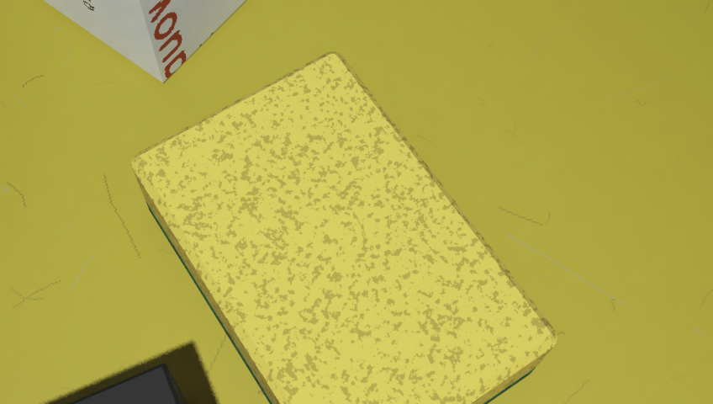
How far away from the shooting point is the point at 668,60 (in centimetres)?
26.6

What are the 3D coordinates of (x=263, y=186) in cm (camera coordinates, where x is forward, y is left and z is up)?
(21.3, 2.2, 0.4)

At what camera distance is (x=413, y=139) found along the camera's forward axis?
25.2 centimetres

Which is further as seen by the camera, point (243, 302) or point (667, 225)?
point (667, 225)

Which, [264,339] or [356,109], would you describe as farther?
[356,109]

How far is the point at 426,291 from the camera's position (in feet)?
0.667

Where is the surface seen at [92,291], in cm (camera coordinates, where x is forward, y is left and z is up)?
(22.9, 6.7, -2.3)

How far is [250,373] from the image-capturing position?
0.727ft

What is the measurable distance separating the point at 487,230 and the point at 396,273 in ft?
0.148

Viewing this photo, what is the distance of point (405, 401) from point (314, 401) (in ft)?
0.064

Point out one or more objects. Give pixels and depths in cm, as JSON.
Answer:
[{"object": "sponge", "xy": [338, 251], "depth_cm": 20.7}]

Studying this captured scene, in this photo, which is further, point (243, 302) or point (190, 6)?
point (190, 6)

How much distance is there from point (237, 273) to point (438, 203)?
50 mm

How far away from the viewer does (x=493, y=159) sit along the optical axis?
0.250 metres

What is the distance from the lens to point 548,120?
25.6 cm

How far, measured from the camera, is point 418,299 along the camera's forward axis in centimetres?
20.2

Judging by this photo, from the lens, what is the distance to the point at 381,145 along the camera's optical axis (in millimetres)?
219

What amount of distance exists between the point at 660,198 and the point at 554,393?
6.4 centimetres
